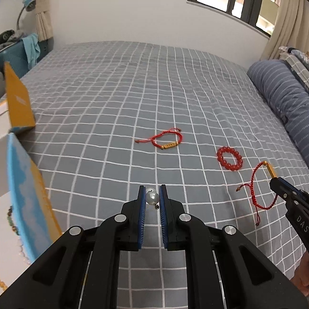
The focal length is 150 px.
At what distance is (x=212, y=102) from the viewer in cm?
50.3

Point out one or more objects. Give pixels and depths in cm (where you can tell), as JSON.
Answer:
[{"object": "red bead bracelet", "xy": [229, 158]}, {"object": "teal suitcase", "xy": [14, 59]}, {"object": "striped blue pillow", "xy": [300, 114]}, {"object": "gold bar", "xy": [170, 145], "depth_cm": 32.1}]

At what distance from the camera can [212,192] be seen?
0.845 feet

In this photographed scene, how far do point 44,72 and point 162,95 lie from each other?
0.680 m

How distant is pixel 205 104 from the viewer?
484mm

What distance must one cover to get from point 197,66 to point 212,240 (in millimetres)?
866

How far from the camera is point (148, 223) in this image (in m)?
0.212

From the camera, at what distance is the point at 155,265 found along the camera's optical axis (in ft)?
0.566

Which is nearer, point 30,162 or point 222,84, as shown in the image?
point 30,162

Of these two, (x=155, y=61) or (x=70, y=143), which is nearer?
(x=70, y=143)

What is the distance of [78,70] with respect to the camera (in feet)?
1.796

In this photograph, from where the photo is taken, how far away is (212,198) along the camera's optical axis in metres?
0.248

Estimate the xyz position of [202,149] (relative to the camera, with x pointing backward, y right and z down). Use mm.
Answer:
(-330, 112, -12)

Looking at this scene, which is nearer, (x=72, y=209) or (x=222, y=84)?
(x=72, y=209)

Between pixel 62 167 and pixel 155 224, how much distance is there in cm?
20.3

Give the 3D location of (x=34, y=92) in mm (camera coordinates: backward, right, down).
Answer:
(-421, -509, -267)

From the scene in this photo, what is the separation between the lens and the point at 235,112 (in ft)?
1.628

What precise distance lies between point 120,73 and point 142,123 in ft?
1.174
